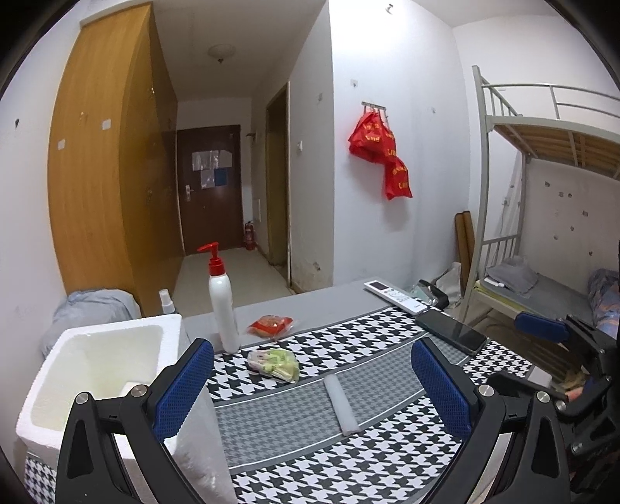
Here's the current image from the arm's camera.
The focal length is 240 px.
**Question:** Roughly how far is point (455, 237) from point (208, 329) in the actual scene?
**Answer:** They're about 234.8 centimetres apart.

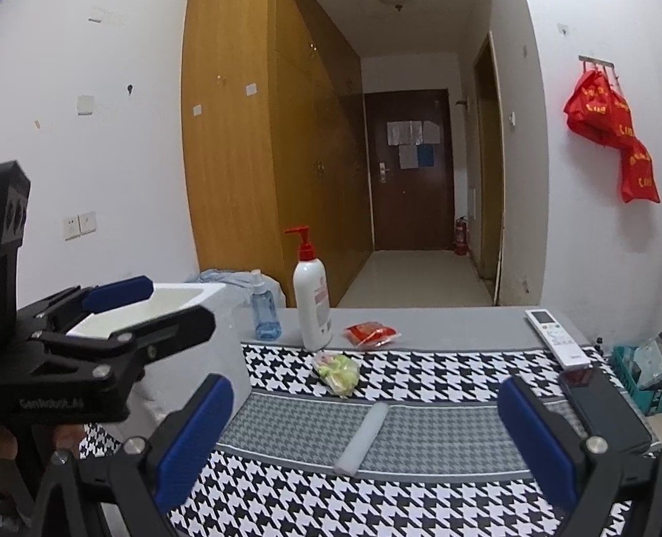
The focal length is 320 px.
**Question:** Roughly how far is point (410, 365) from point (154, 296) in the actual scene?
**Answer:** They're about 39.0 centimetres apart.

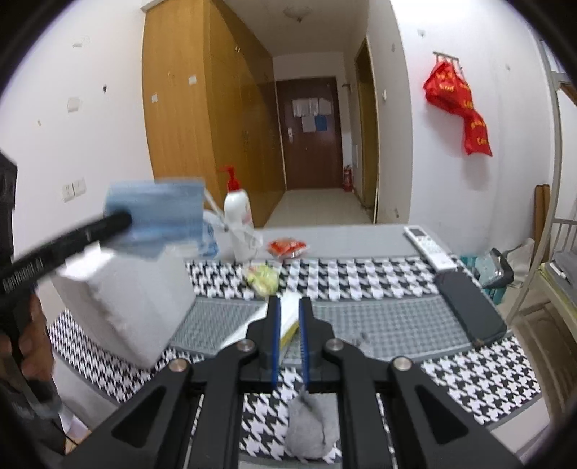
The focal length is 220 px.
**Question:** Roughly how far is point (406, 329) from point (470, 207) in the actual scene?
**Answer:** They're about 145.1 centimetres apart.

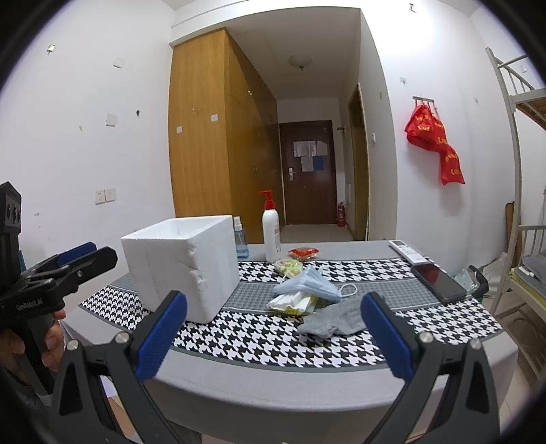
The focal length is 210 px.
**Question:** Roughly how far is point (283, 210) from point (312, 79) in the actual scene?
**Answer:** They're about 253.9 centimetres apart.

